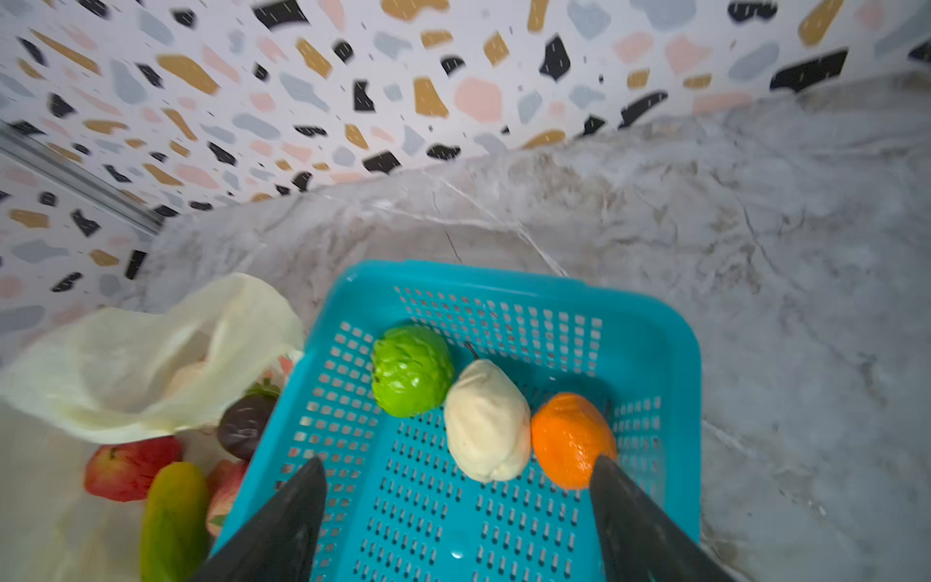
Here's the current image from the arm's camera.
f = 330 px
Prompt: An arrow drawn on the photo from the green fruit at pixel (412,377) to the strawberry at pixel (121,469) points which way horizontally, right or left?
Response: left

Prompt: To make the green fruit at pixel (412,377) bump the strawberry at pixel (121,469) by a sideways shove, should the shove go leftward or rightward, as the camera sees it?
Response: leftward

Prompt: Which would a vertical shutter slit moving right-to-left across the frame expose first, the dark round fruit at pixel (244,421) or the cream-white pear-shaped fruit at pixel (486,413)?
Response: the cream-white pear-shaped fruit

